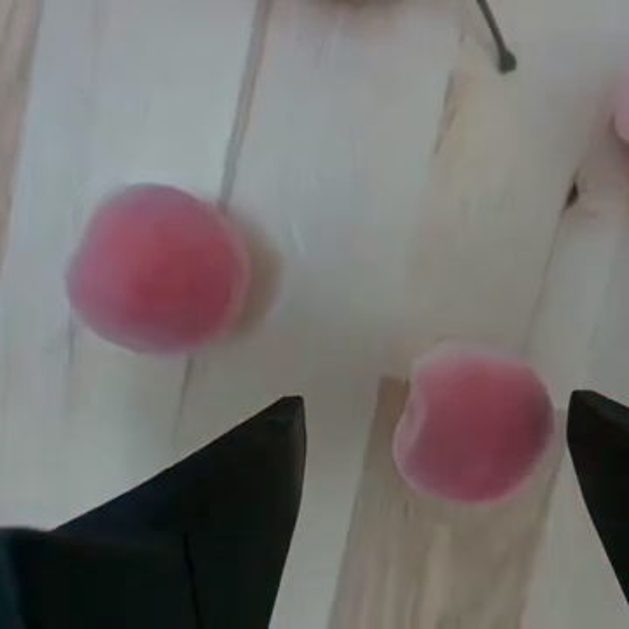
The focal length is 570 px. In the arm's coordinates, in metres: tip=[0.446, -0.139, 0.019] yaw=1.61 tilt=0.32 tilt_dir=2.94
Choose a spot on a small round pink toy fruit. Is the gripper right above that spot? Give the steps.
Small round pink toy fruit: at (470, 421)
Where the gripper would land: (434, 419)
Error right in the picture ~ 0.006 m
Error up in the picture ~ 0.000 m
Picture right, in the arm's axes = (cos(yaw), sin(yaw)) = (cos(1.61), sin(1.61)) = (-0.039, 0.999)
Picture up, in the arm's axes = (-sin(yaw), cos(yaw)) = (-0.999, -0.039)
Move = error right * picture right + error up * picture up = 0.006 * (-0.039, 0.999) + 0.000 * (-0.999, -0.039) = (0.000, 0.006) m
Target = tip + move = (0.446, -0.139) + (0.000, 0.006) = (0.446, -0.133) m
Distance to move = sqrt(0.000**2 + 0.006**2) = 0.006 m
Lined up (within 0.02 m)? 0.006 < 0.02, so yes
